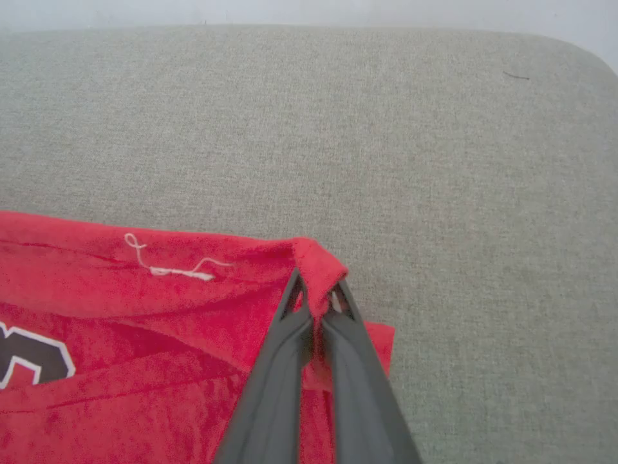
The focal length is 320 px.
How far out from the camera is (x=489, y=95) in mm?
237

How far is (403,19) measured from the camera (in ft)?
1.28

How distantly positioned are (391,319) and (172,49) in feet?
0.97

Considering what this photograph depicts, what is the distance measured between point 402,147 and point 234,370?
0.17 m

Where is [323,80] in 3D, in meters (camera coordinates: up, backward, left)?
(0.119, -0.248, -0.011)

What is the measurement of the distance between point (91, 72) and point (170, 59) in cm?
7.0

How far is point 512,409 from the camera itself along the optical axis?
0.14 meters

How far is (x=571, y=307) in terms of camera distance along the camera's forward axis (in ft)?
0.52

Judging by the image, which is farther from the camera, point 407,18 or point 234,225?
point 407,18

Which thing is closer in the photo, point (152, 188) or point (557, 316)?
point (557, 316)

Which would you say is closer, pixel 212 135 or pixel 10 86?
pixel 212 135

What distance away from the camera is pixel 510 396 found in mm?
143

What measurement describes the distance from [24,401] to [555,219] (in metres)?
0.29

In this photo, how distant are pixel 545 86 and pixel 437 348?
0.24 metres

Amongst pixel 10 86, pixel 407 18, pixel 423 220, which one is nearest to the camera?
pixel 423 220

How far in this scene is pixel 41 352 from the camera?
0.15m

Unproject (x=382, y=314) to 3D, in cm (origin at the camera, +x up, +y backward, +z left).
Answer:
(-4.1, -16.0, -3.7)

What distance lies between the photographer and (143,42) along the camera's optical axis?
0.982ft

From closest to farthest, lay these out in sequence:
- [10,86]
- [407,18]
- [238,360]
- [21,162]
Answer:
[238,360], [21,162], [10,86], [407,18]

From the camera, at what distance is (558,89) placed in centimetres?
24.5

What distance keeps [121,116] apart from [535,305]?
0.30 meters

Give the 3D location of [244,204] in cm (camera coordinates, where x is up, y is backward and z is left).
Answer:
(1.6, -19.1, 3.9)

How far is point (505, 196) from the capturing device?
190 mm
